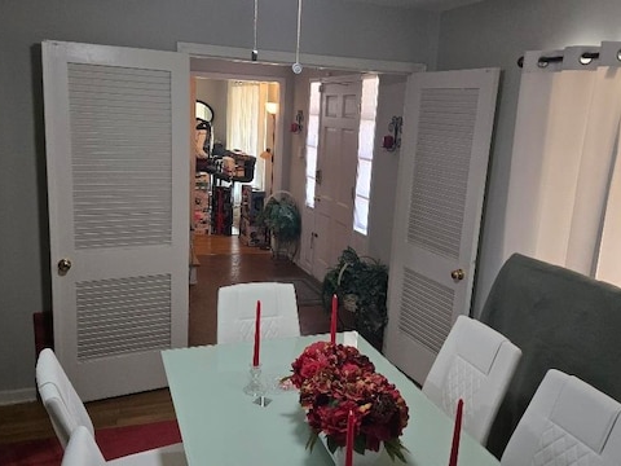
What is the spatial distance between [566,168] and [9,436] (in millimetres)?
3025

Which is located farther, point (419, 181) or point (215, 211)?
point (215, 211)

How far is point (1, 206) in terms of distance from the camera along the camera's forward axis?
2626 millimetres

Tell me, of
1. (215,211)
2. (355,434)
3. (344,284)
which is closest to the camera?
(355,434)

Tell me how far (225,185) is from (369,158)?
3805 mm

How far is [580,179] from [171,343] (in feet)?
7.74

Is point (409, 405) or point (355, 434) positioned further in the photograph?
point (409, 405)

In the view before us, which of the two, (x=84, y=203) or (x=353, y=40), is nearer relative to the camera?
(x=84, y=203)

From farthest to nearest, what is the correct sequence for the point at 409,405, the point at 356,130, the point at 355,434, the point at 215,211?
the point at 215,211
the point at 356,130
the point at 409,405
the point at 355,434

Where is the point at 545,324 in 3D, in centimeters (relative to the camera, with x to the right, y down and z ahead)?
(98, 38, 219)

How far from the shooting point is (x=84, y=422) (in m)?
1.66

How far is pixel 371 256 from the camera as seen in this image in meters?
4.24

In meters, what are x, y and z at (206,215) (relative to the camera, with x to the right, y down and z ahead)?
(-1.52, -0.25, 7.41)

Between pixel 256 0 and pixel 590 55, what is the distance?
1.67 meters

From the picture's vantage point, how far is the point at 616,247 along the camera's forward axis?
7.19 ft

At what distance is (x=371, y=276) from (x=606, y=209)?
181cm

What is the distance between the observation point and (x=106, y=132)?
104 inches

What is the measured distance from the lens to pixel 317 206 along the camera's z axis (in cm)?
542

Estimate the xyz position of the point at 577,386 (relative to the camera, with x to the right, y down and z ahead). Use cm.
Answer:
(78, 45, 152)

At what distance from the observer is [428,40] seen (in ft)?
10.9

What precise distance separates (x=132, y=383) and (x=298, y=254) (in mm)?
3158

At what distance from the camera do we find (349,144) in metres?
4.70

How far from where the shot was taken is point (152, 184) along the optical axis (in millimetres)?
2822
